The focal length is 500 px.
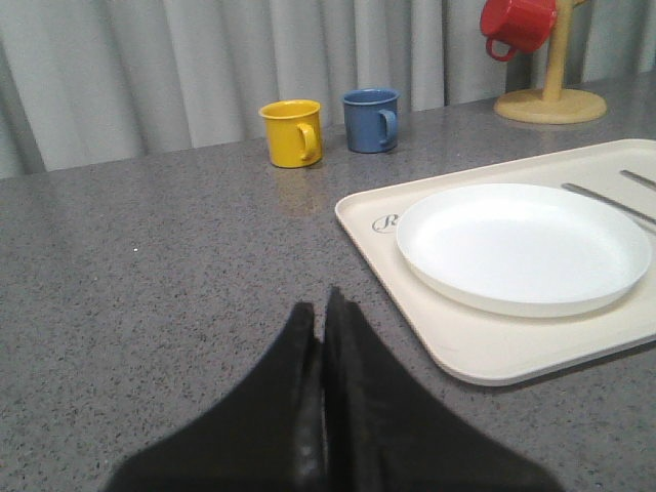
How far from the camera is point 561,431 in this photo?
0.261m

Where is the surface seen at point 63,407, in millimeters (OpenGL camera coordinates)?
(-161, -111, -306)

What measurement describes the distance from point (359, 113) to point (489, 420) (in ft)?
1.431

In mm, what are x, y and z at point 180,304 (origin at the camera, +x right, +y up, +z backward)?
(-114, -63, -388)

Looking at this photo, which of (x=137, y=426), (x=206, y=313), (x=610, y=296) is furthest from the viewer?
(x=206, y=313)

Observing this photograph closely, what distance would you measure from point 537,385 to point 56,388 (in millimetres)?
293

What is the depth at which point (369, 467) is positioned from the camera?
6.4 centimetres

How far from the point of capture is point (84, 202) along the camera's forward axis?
1.922ft

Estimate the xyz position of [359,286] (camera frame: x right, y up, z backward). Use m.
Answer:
(0.024, -0.049, -0.390)

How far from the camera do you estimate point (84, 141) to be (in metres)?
0.694

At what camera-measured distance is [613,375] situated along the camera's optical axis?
0.950 ft

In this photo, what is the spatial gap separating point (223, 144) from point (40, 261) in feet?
1.093

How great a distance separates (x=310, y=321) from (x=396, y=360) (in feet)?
0.086

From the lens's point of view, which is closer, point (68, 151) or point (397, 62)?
point (68, 151)

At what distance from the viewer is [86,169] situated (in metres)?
0.689

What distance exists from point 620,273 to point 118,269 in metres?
0.403

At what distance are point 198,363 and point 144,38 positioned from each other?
50.9 cm

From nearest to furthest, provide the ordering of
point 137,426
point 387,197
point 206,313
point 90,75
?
point 137,426 → point 206,313 → point 387,197 → point 90,75

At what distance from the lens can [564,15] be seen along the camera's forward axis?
683 millimetres

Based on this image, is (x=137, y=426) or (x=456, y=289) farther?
(x=456, y=289)

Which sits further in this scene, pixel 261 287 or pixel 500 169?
pixel 500 169

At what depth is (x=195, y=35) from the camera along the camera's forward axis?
0.668 m

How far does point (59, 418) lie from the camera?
299mm
